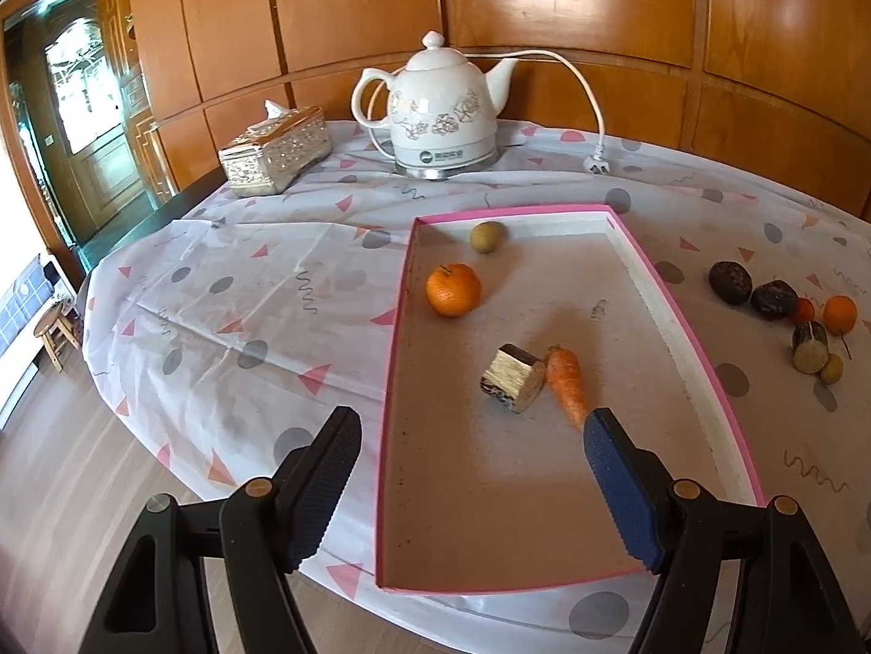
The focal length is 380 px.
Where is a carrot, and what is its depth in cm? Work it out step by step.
Location: (566, 377)
Edges: (556, 346), (577, 429)
Size in pixels = sqrt((577 - 556)^2 + (429 - 346)^2) = 86 px
Actual size: about 5.1 cm
Depth = focal length * actual size / size in pixels = 380 * 5.1 / 86 = 22.5 cm
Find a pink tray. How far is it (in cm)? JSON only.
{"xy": [637, 334], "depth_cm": 25.3}
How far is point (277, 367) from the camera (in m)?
0.26
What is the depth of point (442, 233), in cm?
34.7
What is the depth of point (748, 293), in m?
0.27
